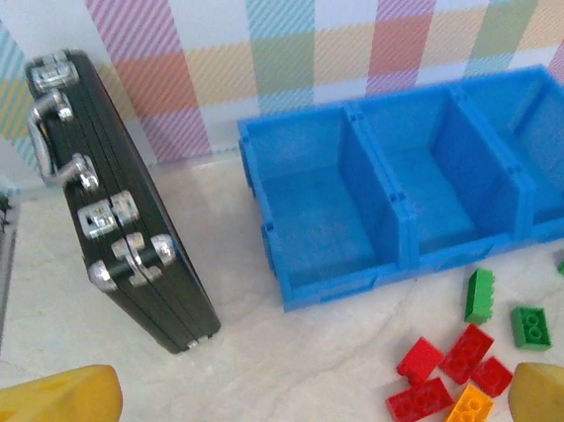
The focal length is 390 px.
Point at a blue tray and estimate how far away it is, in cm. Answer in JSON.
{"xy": [379, 190], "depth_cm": 46.4}
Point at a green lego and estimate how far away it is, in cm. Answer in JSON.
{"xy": [530, 331], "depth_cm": 45.4}
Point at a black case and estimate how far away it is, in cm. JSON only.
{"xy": [137, 261], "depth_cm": 27.9}
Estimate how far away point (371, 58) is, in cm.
58.0
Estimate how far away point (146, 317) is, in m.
0.340
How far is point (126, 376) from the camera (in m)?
0.442
